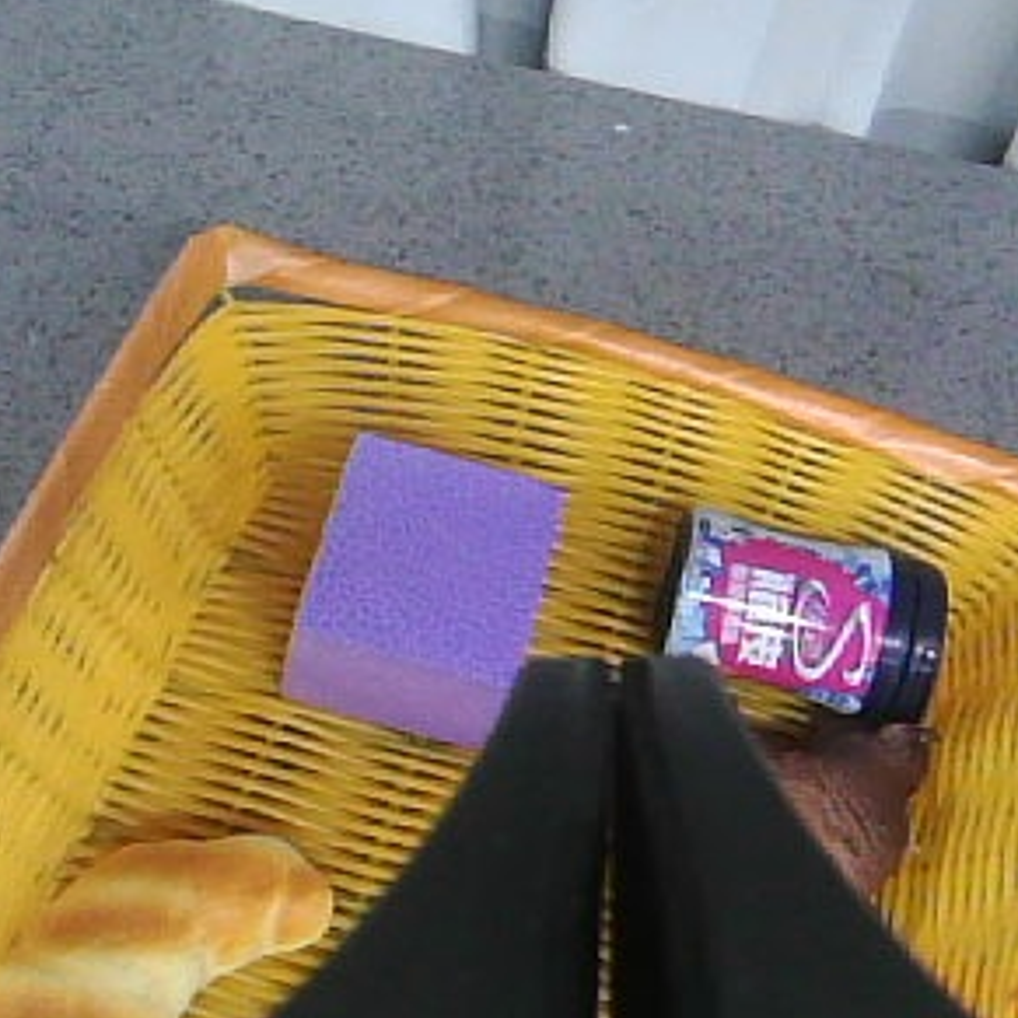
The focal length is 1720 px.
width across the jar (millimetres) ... 43
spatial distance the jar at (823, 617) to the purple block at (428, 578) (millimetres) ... 114
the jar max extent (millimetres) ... 80
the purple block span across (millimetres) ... 58
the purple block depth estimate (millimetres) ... 452
